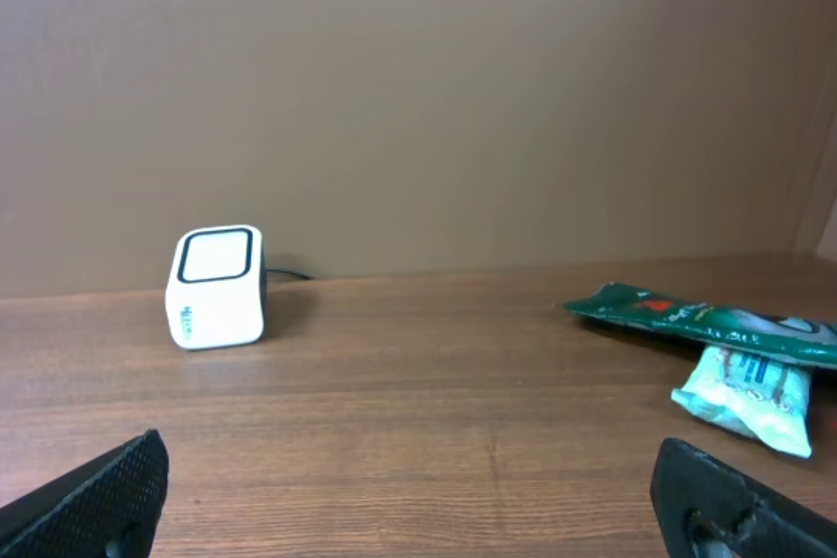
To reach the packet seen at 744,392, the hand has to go right.
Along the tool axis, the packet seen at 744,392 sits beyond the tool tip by 22.1 cm.
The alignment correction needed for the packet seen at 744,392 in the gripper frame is 23.8 cm to the right and 15.2 cm down.
